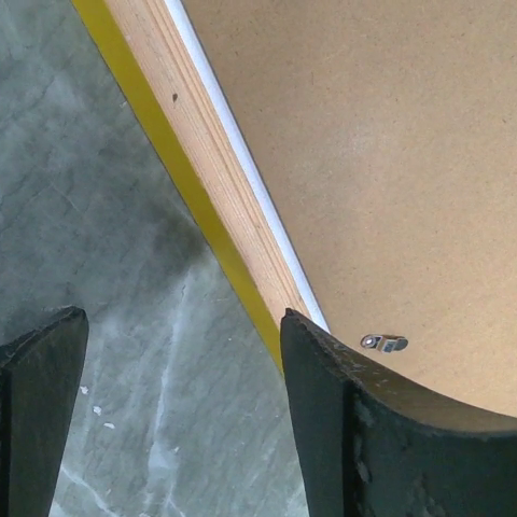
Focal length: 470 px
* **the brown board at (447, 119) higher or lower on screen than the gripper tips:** higher
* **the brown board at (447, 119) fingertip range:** 6.5 inches
